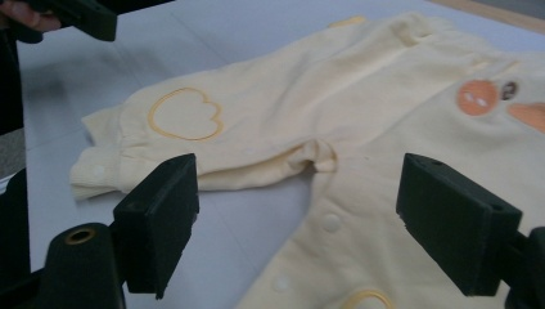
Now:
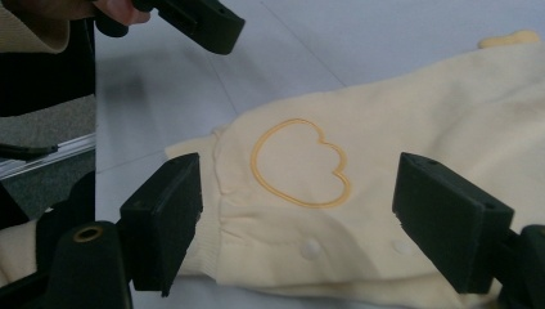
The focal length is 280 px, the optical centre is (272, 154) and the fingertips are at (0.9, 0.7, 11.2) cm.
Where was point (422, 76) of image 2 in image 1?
[283, 52]
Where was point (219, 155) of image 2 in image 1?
[122, 114]
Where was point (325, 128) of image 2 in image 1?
[208, 92]
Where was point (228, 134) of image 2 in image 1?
[129, 101]
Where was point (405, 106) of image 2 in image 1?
[269, 72]
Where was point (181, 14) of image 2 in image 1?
[68, 12]
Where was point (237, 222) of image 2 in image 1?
[132, 149]
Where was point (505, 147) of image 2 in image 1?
[331, 89]
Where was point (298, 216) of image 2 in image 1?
[180, 144]
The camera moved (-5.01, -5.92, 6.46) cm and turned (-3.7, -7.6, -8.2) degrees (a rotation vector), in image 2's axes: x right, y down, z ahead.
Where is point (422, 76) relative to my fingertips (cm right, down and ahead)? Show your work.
Same point in image 1: (283, 52)
Lens distortion: small
With the camera's turn undone = (283, 52) rotated by (3.7, 7.6, 8.2) degrees = (338, 34)
Parallax in x = 338 - 422 = -84 px
Pixels from centre = 338 - 272 = 66 px
Depth = (focal length * move right - pixels from centre * move ahead) / parallax = (280 * (-5.01) - 66 * 6.46) / (-84) = (-1402.8 - 426.36) / (-84) = -1829.16 / (-84) = 21.8 cm
Right of the camera = (x - centre x) * depth / focal length = (422 - 272) * 21.8 / 280 = 11.7 cm
Down from the camera = (y - centre y) * depth / focal length = (76 - 154) * 21.8 / 280 = -6.1 cm
Offset = (right, down, depth) - fingertips = (11.7, -6.1, 21.8) - (0.9, 0.7, 11.2) = (10.8, -6.8, 10.6) cm
Between the fingers? no
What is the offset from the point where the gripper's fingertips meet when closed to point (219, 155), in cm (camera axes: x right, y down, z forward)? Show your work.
Same point in image 1: (122, 114)
Lens distortion: small
With the camera's turn undone = (122, 114) rotated by (3.7, 7.6, 8.2) degrees = (173, 81)
Parallax in y = 81 - 155 = -74 px
Pixels from centre = 81 - 154 = -73 px
Depth = (focal length * move down - pixels from centre * move ahead) / parallax = (280 * (-5.92) - (-73) * 6.46) / (-74) = (-1657.6 - (-471.58)) / (-74) = -1186.02 / (-74) = 16.0 cm
Right of the camera = (x - centre x) * depth / focal length = (219 - 272) * 16.0 / 280 = -3.0 cm
Down from the camera = (y - centre y) * depth / focal length = (155 - 154) * 16.0 / 280 = 0.1 cm
Offset = (right, down, depth) - fingertips = (-3.0, 0.1, 16.0) - (0.9, 0.7, 11.2) = (-3.9, -0.6, 4.8) cm
Between the fingers? no
